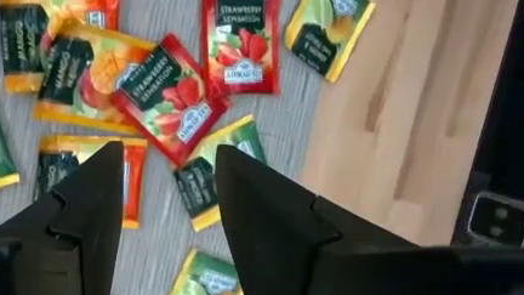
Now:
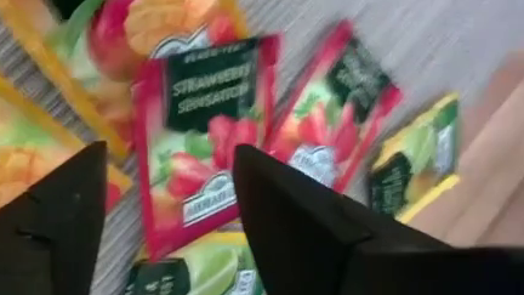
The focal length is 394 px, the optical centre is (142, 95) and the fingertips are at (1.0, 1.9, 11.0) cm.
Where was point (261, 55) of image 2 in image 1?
[168, 48]
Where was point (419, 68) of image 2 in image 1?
out of view
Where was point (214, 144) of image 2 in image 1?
[171, 101]
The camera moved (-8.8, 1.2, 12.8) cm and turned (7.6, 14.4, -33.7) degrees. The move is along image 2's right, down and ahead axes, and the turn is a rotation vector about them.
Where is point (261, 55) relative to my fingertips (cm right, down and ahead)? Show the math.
In image 1: (168, 48)
Lens distortion: small
Without the rotation = (168, 48) rotated by (-7.6, -14.4, 33.7) degrees = (81, 91)
Disparity in x = 81 − 261 = -180 px
Pixels from centre = 81 − 142 = -61 px
Depth = (focal length × move right − pixels from centre × move ahead) ÷ disparity = (394 × (-8.8) − (-61) × 12.8) ÷ (-180) = (-3467.2 − (-780.8)) ÷ (-180) = -2686.4 ÷ (-180) = 14.9 cm
Right of the camera = (x − centre x) × depth ÷ focal length = (261 − 142) × 14.9 ÷ 394 = 4.5 cm
Down from the camera = (y − centre y) × depth ÷ focal length = (55 − 95) × 14.9 ÷ 394 = -1.5 cm
From the fingertips = (right, down, depth) − fingertips = (4.5, -1.5, 14.9) − (1.0, 1.9, 11.0) = (3.5, -3.4, 3.9) cm
Between the fingers? no
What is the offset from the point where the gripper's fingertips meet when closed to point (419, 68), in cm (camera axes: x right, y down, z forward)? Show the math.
In image 1: out of view, so can't triangulate
Estimated depth ≈ 20.2 cm
Right of the camera ≈ 14.4 cm
Down from the camera ≈ -1.4 cm
From the fingertips = (right, down, depth) − fingertips = (14.4, -1.4, 20.2) − (1.0, 1.9, 11.0) = (13.4, -3.3, 9.2) cm
Between the fingers? no
